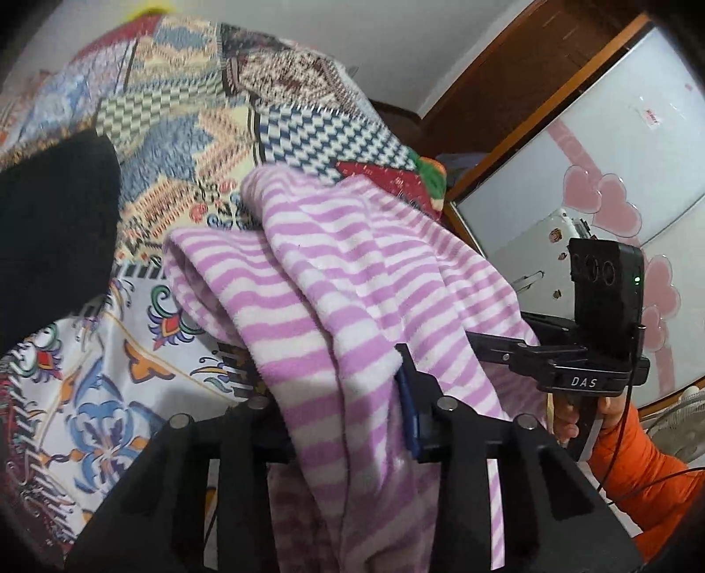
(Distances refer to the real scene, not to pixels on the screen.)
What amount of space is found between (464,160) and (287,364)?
5.808 feet

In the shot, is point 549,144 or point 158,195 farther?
point 549,144

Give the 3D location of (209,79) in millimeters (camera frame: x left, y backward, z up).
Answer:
(219, -276, 311)

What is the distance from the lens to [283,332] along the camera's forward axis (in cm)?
9.6

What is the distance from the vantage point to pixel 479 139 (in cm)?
157.3

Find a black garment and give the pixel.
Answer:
(57, 229)

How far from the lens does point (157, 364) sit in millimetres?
122

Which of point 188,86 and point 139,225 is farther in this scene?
point 188,86

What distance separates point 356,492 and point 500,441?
5.3cm

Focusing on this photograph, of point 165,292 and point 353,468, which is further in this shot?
point 165,292

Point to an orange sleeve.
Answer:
(635, 476)

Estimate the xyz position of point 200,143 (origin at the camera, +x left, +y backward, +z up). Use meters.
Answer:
(0.139, -0.191, 0.128)

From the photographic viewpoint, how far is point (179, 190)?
168 mm

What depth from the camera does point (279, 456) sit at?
66mm

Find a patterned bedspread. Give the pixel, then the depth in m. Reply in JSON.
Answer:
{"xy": [185, 146], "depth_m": 0.182}

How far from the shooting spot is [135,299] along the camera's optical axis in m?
0.126

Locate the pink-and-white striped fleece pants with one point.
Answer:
(335, 273)

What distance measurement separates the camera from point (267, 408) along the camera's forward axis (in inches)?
3.10

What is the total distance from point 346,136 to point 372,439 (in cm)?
35.1

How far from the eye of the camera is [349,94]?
0.396m

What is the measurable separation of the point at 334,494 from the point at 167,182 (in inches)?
8.80
